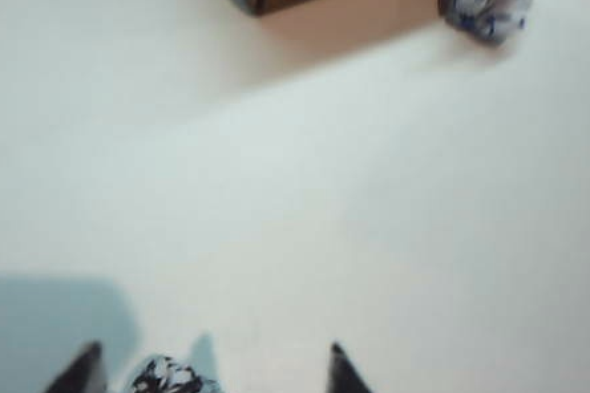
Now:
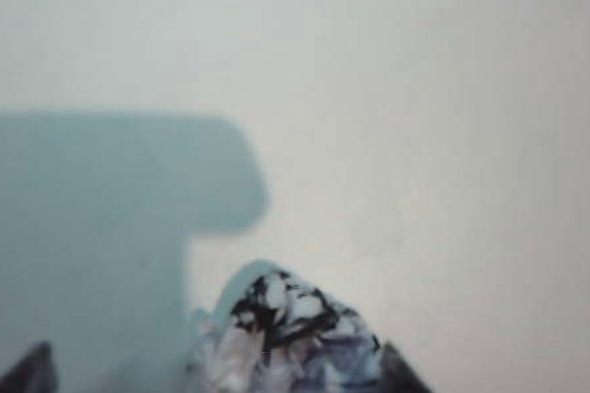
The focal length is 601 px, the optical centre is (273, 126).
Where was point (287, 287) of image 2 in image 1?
[169, 365]
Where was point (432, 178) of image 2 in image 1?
[277, 300]
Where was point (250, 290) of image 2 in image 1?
[145, 369]
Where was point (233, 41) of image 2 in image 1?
[151, 203]
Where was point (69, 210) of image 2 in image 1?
[26, 316]
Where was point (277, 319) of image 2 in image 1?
[161, 385]
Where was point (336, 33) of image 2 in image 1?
[220, 200]
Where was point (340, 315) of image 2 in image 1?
[204, 382]
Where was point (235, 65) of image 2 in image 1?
[151, 219]
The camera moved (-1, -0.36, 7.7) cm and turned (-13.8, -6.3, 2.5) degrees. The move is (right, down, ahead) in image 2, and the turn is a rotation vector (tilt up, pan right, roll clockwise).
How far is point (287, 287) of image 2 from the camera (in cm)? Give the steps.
Same point in image 1: (169, 365)
Lens distortion: small
Without the rotation = (169, 365) rotated by (13.8, 6.3, -2.5) degrees = (247, 210)
Shift in y = 210 - 287 = -77 px
Pixels from centre = 210 - 126 = 84 px
Depth = (focal length · move down - pixels from centre · move ahead) / shift = (601 · (-0.36) - 84 · 7.7) / (-77) = (-216.36 - 646.8) / (-77) = -863.16 / (-77) = 11.2 cm
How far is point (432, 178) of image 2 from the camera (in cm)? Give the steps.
Same point in image 1: (277, 300)
Lens distortion: small
Without the rotation = (277, 300) rotated by (13.8, 6.3, -2.5) degrees = (347, 149)
Shift in x = 347 - 432 = -85 px
Pixels from centre = 347 - 273 = 74 px
Depth = (focal length · move right - pixels from centre · move ahead) / shift = (601 · (-1) - 74 · 7.7) / (-85) = (-601 - 569.8) / (-85) = -1170.8 / (-85) = 13.8 cm
